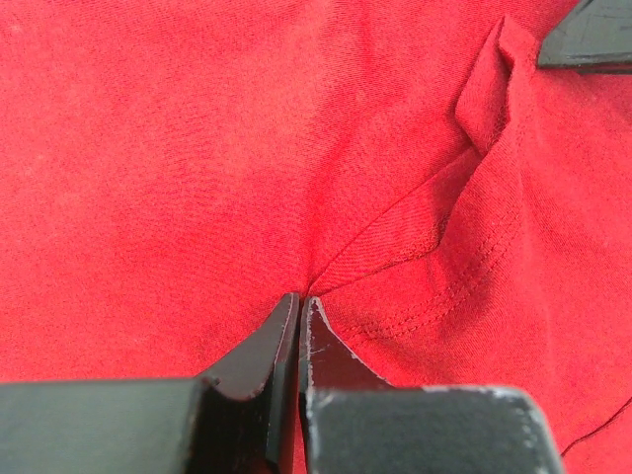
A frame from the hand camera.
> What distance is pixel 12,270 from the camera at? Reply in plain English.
Around 14cm.
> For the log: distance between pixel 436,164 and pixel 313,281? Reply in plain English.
Straight line: 7cm.
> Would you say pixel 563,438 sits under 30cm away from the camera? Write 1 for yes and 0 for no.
1
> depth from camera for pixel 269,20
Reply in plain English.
That's 15cm.
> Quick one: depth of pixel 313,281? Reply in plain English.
That's 15cm.
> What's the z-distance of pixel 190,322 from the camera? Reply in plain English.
Approximately 15cm.
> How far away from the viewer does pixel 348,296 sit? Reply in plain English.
Looks like 15cm.
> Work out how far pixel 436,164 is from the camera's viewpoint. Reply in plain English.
I'd say 16cm.
